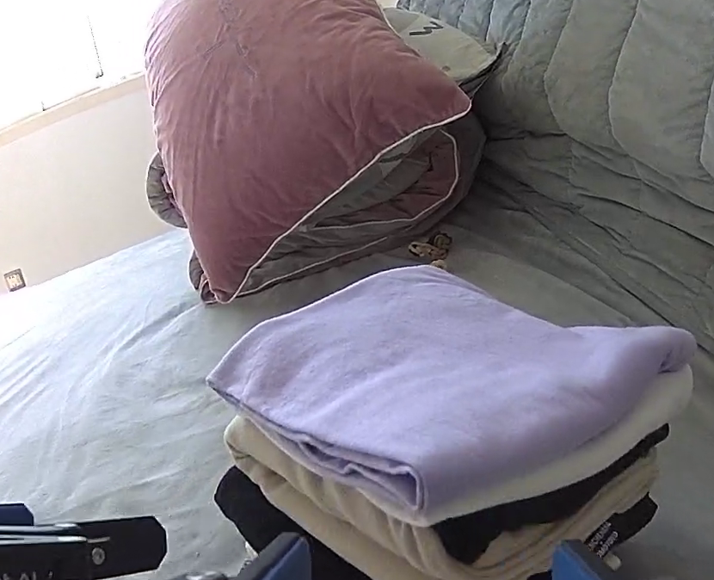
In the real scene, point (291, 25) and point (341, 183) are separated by 22.1 centimeters, point to point.
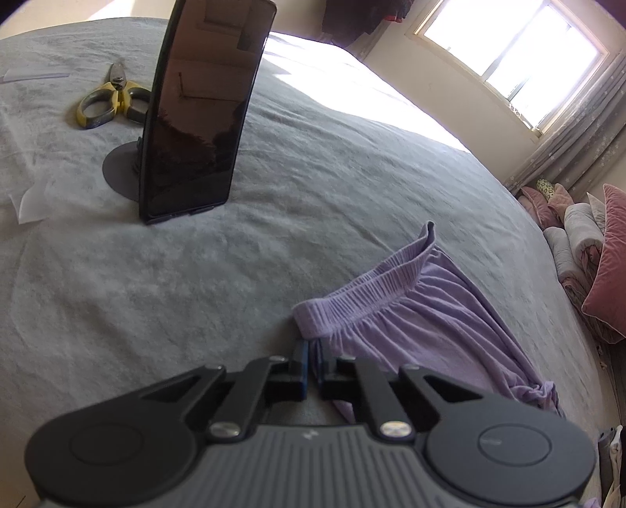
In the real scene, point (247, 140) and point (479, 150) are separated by 245.6 centimeters, point to point.
